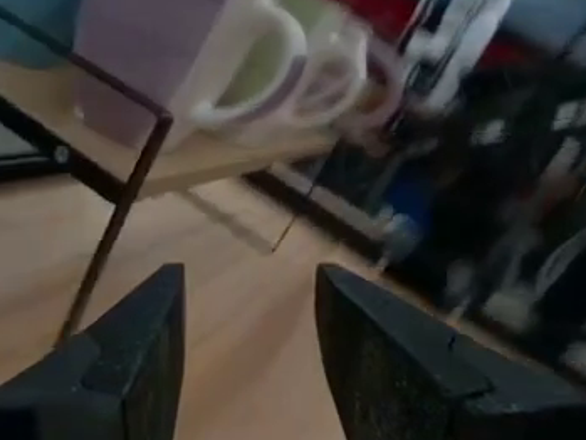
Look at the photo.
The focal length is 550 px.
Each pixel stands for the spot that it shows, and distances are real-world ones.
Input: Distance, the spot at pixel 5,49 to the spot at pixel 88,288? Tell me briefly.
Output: Looks like 5.5 in.
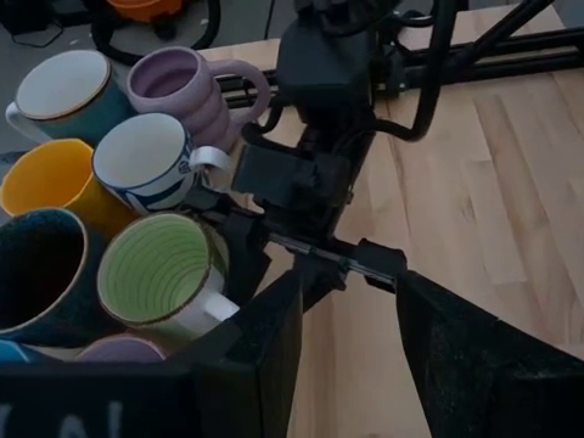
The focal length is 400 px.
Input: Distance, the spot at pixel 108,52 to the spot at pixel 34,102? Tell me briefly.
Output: Looks like 94.2 in.
